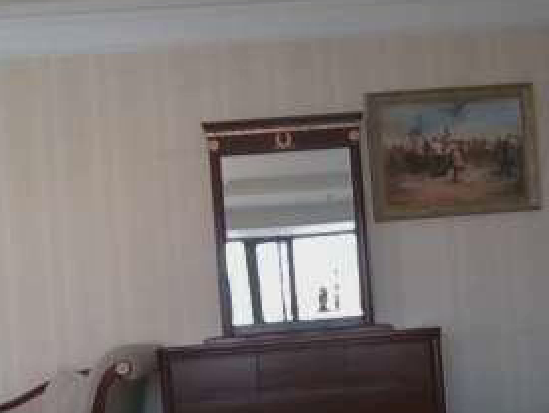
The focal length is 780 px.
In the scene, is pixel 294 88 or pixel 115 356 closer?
pixel 115 356

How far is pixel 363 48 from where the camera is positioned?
3.83 m

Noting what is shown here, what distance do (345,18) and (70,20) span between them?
1.28m

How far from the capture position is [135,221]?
3725mm

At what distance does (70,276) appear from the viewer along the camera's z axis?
12.109ft

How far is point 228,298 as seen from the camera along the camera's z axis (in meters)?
3.61

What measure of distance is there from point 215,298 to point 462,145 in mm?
1375

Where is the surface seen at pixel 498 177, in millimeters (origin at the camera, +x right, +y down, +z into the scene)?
(1069, -135, 3718)

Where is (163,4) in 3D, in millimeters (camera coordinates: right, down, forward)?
(-504, -918, 3838)

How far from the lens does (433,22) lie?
3.84 m

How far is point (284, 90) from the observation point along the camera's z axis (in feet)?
12.49

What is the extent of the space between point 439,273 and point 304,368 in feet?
3.00

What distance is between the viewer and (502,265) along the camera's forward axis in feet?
12.02

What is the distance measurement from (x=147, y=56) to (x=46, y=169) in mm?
707

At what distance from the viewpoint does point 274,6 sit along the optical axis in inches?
151.70

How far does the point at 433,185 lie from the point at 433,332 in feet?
2.75

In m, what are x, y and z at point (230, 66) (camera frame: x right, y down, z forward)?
(-0.196, -0.644, 3.828)

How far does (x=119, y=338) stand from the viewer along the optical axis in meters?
3.63

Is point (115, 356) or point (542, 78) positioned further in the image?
point (542, 78)

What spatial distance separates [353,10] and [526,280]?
151.9 centimetres

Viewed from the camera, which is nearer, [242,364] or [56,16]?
[242,364]
